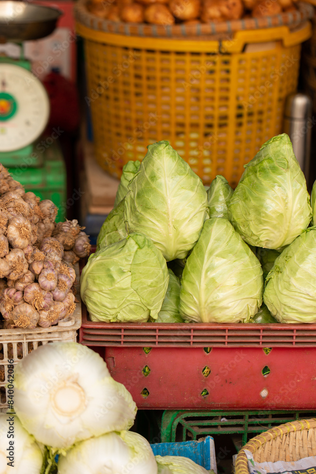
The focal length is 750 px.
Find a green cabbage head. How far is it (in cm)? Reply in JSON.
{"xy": [166, 202], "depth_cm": 119.3}
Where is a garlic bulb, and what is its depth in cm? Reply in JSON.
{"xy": [19, 232], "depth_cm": 110.0}
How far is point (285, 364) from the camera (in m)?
1.180
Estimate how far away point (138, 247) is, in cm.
113.7
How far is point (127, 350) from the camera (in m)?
1.156
